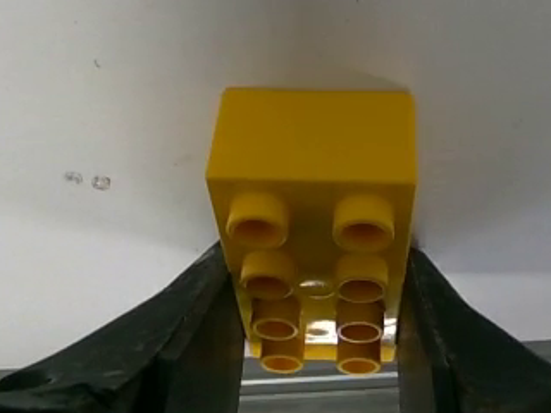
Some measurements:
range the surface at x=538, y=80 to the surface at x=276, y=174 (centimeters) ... 4.5
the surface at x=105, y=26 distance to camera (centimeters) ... 10.5
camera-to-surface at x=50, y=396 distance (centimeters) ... 6.5
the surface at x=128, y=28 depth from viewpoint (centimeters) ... 10.5
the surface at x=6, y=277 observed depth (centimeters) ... 17.1
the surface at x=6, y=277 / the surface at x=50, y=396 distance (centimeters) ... 11.4
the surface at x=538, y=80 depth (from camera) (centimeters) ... 10.5
